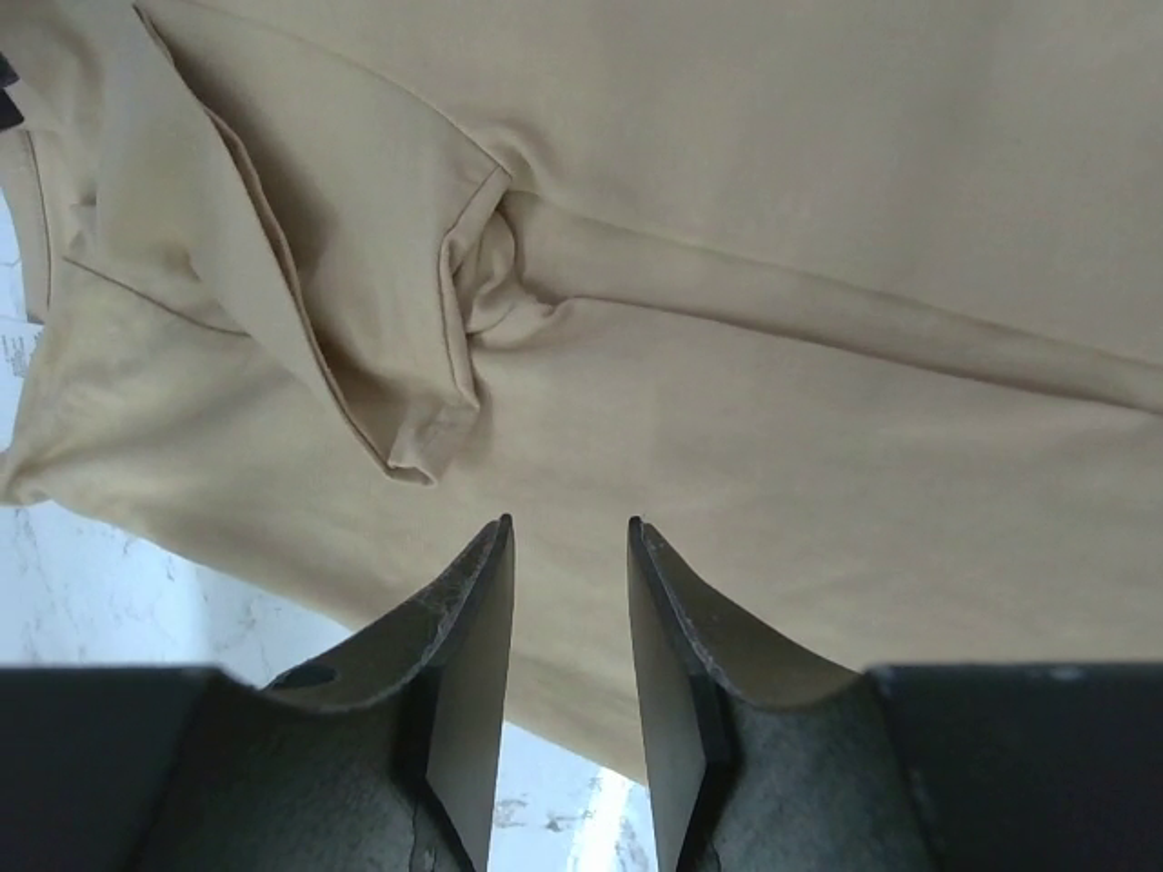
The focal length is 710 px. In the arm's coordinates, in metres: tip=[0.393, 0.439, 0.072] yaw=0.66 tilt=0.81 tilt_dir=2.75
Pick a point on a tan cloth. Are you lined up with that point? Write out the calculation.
Tan cloth: pixel (785, 280)
Going straight down, the gripper lands at: (656, 482)
Error right in the image: about 0.032 m
Error up in the image: about 0.053 m
Image right, in the arm's axes = (cos(yaw), sin(yaw)) = (cos(0.66), sin(0.66)) = (0.790, 0.613)
Image up, in the arm's axes = (-sin(yaw), cos(yaw)) = (-0.613, 0.790)
Move = error right * image right + error up * image up = 0.032 * (0.790, 0.613) + 0.053 * (-0.613, 0.790) = (-0.007, 0.061) m
Goal = tip + move = (0.393, 0.439) + (-0.007, 0.061) = (0.386, 0.500) m
Distance to move = sqrt((-0.007)^2 + 0.061^2) = 0.061 m
Lined up (within 0.02 m)? 0.061 >= 0.02, so no
